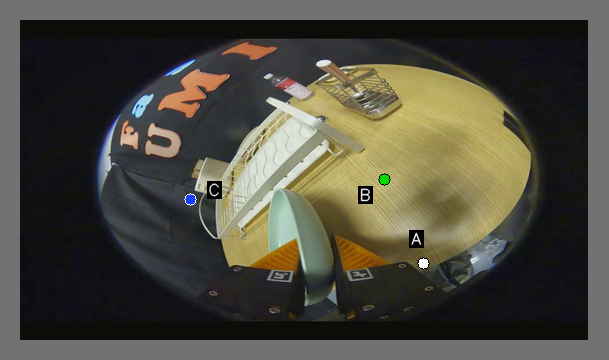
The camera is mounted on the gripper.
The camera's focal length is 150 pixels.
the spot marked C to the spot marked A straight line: 130.0 centimetres.
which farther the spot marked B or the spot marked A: The spot marked B.
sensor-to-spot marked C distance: 92.3 centimetres.
